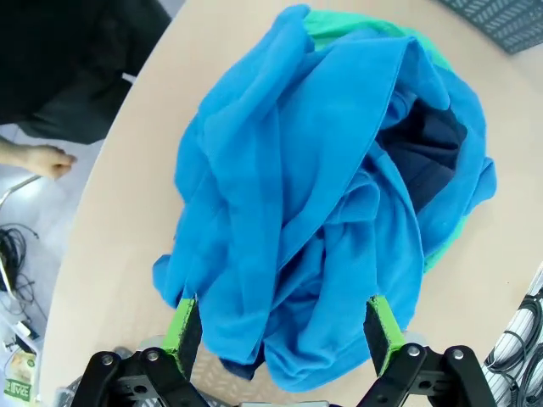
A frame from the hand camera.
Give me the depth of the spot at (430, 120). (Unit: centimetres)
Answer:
19.8 centimetres.
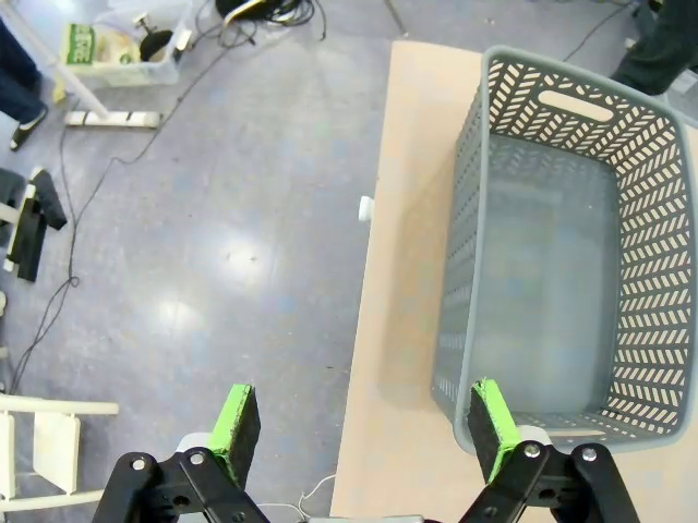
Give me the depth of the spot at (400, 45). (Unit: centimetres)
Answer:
40.8 centimetres.
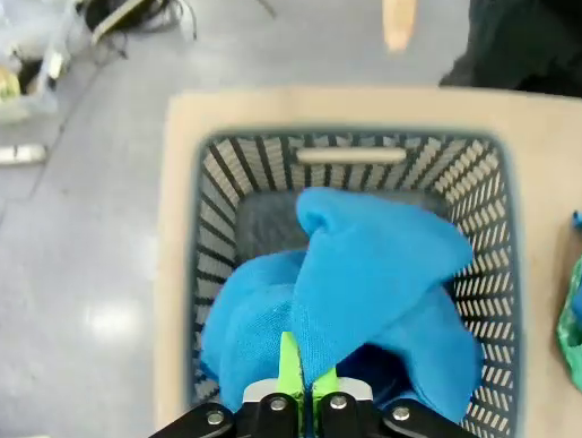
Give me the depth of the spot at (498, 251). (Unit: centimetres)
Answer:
26.9 centimetres.
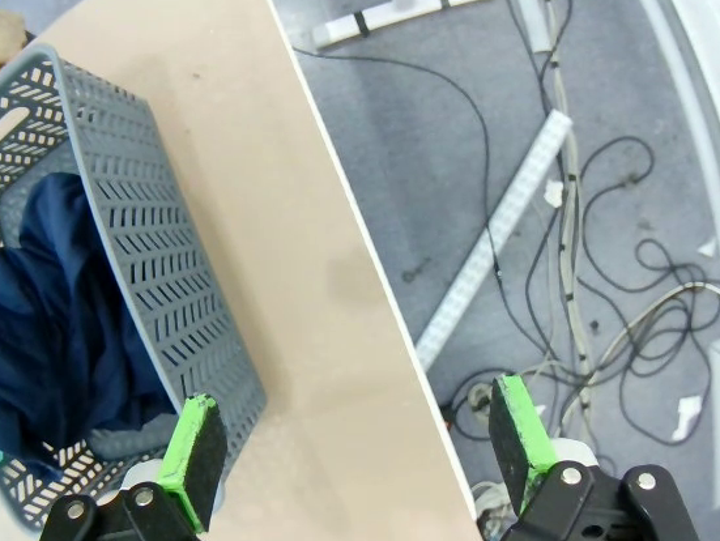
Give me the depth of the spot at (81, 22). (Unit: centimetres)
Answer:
33.5 centimetres.
